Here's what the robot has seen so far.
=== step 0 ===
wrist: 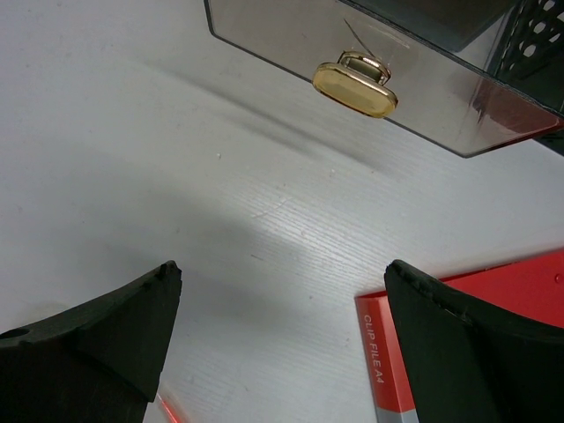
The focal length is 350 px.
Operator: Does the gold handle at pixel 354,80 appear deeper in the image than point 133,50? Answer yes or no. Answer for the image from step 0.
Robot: no
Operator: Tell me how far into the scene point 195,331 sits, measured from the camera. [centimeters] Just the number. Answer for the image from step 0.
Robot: 25.5
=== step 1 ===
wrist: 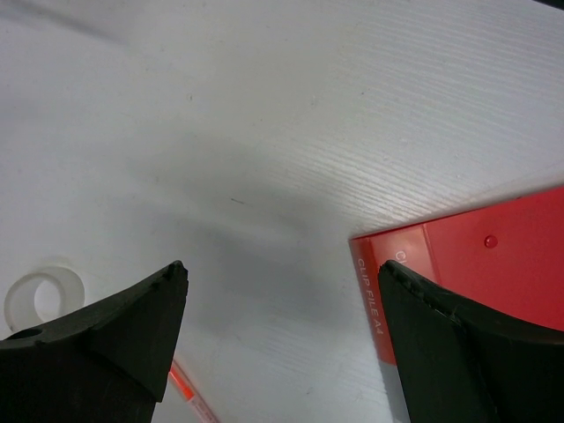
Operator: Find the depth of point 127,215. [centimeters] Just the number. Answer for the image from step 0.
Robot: 25.3
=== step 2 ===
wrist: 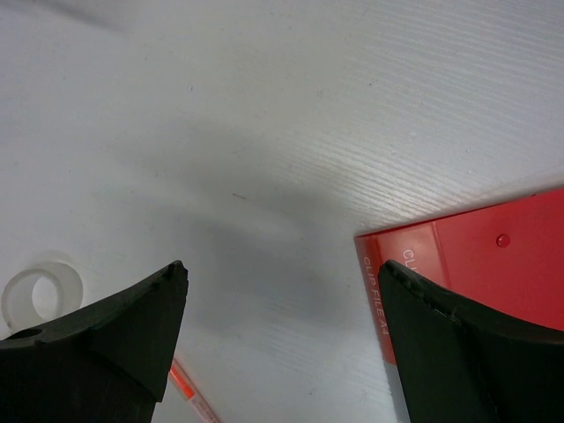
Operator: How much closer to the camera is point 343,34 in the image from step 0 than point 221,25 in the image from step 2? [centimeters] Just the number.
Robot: 9.1
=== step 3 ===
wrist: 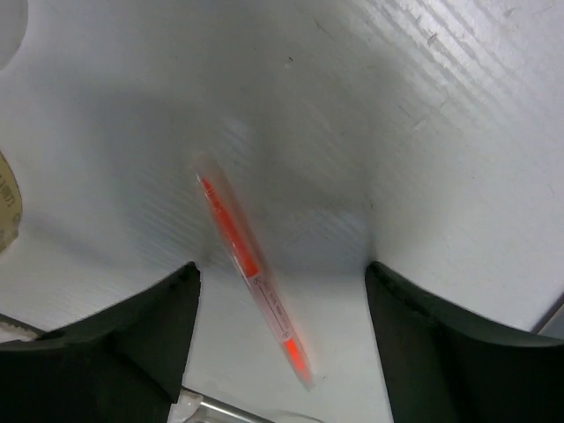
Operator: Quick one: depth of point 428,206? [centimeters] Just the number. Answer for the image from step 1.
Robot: 22.9
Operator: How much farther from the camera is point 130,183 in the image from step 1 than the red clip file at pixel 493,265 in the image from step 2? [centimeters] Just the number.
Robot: 4.8
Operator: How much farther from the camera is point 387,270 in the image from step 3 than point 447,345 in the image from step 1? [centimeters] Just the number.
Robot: 4.2
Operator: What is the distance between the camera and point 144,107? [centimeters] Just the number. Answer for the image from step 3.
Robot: 10.6
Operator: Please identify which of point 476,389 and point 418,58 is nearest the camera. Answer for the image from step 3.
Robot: point 476,389
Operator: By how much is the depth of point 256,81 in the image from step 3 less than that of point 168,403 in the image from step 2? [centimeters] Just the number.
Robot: 15.1
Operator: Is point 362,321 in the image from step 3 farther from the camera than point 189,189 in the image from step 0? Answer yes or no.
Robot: no
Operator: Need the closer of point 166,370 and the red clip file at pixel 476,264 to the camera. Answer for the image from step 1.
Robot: point 166,370
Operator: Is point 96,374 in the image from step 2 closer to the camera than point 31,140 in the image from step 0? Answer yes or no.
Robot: yes
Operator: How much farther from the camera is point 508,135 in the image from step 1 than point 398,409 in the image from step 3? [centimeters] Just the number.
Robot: 11.6
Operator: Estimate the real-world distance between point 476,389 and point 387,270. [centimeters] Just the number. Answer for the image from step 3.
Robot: 6.6
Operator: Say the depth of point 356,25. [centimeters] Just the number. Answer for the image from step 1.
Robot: 22.9
